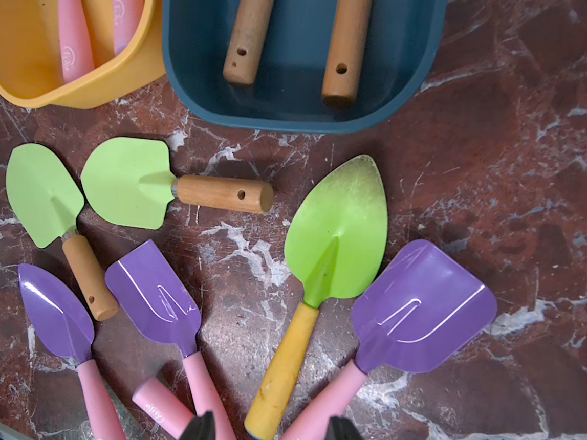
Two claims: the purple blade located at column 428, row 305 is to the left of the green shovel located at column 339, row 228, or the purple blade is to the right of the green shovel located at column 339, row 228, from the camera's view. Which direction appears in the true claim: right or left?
right
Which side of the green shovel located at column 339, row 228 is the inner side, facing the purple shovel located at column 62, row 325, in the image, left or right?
left
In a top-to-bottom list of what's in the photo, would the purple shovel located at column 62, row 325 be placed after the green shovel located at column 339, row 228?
yes
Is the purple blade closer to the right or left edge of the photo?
right
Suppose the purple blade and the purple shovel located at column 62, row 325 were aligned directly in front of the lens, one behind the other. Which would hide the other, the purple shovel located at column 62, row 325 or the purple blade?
the purple blade
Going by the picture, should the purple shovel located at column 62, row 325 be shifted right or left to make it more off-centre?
left
